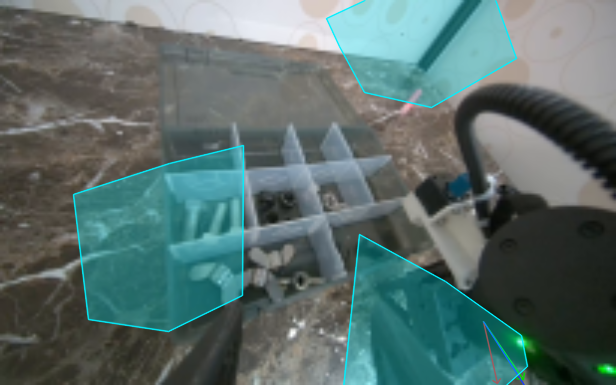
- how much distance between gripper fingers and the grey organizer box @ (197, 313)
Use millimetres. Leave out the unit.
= 159
